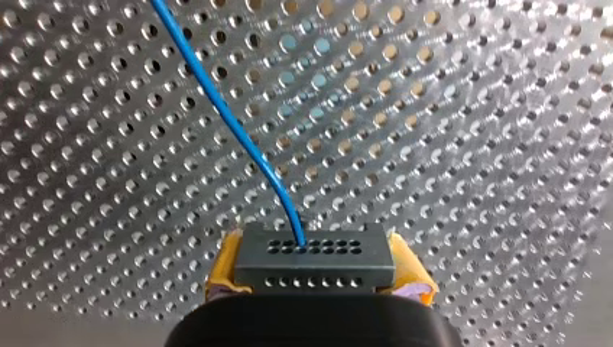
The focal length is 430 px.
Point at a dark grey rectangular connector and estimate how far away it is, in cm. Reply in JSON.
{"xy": [343, 263], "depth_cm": 11.3}
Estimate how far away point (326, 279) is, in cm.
11.5
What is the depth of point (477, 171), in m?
0.28
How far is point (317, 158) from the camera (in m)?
0.28
